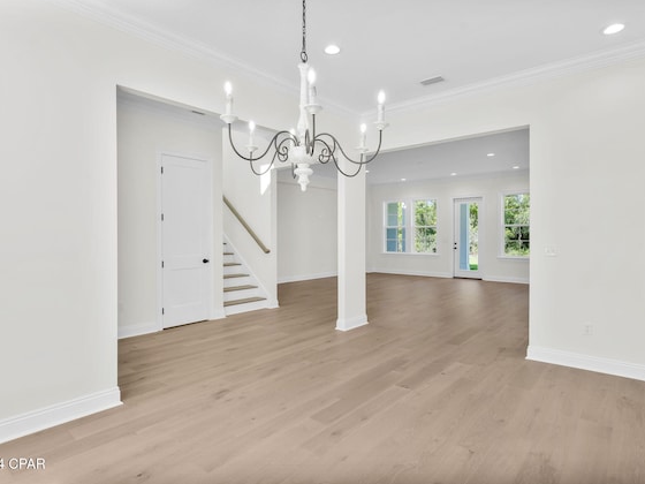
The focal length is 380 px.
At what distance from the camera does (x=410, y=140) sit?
15.3ft

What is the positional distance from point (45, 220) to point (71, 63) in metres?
1.10

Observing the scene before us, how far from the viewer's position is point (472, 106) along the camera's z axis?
4.14 m

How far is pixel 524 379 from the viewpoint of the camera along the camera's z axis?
327cm

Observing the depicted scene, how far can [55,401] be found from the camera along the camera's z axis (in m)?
2.58

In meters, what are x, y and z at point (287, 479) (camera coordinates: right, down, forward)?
(-0.18, 1.23, 1.96)

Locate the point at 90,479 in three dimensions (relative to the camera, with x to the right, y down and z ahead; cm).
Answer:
(-120, 123, 198)

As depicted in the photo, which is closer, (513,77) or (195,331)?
(513,77)

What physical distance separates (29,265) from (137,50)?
5.81 feet

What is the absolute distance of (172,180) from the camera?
203 inches

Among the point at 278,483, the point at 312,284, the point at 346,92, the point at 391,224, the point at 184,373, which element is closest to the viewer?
the point at 278,483

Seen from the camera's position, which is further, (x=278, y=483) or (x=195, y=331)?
(x=195, y=331)

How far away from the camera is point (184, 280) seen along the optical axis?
17.4 ft

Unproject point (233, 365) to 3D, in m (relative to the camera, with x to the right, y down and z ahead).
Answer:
(-0.87, 1.20, 3.69)

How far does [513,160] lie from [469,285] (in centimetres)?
309

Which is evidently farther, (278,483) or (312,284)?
(312,284)

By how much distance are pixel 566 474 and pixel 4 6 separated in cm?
425

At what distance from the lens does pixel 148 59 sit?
302 cm

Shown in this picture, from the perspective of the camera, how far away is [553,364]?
364cm

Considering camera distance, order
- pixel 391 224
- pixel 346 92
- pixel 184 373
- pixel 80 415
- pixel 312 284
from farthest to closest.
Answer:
pixel 391 224
pixel 312 284
pixel 346 92
pixel 184 373
pixel 80 415

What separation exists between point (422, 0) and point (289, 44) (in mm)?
1171

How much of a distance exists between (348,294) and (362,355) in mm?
1198

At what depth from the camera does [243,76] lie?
3.67 meters
